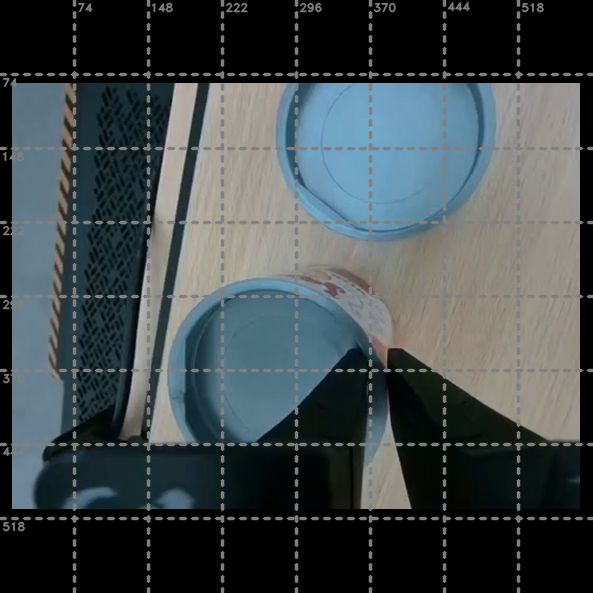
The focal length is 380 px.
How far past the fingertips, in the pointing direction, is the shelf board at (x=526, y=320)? 3.7 centimetres
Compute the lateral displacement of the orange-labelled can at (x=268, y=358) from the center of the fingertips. left by 3.1 centimetres
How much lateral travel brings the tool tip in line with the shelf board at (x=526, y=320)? right by 6.0 centimetres
